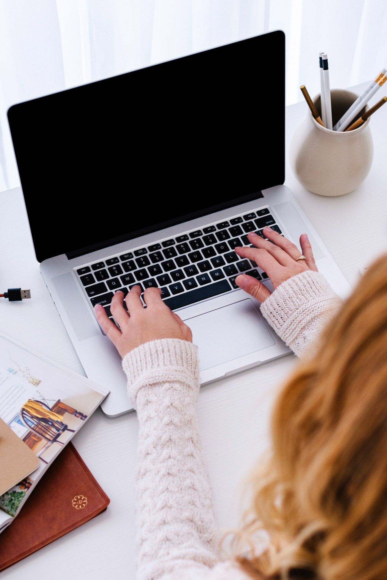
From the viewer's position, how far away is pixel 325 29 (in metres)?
1.51

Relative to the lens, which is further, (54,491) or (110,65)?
(110,65)

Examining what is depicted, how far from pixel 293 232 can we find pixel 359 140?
6.1 inches

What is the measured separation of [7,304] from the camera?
85 centimetres

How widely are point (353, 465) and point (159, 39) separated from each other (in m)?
1.18

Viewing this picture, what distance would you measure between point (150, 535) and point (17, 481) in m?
0.16

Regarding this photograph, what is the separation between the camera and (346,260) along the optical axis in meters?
0.90

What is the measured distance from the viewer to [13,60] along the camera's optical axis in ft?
4.11

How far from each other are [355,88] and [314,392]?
0.77m

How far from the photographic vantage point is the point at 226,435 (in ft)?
2.43

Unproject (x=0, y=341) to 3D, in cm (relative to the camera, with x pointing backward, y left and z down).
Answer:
(-79, 24, 7)

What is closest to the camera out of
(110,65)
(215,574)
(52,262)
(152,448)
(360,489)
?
(360,489)

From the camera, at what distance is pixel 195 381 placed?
2.43 feet

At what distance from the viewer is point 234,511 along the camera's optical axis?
686mm

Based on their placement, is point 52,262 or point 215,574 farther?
point 52,262

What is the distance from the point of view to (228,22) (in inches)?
53.2

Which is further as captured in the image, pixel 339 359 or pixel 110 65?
pixel 110 65

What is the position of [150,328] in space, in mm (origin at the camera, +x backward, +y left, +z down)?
(-766, 53, 48)

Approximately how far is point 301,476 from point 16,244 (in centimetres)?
61

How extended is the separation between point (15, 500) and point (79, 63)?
0.97 metres

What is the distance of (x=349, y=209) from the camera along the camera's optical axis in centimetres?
94

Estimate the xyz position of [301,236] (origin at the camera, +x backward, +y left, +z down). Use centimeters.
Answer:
(-87, -15, -7)

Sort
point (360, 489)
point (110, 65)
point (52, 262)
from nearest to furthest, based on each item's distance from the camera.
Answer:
point (360, 489) → point (52, 262) → point (110, 65)
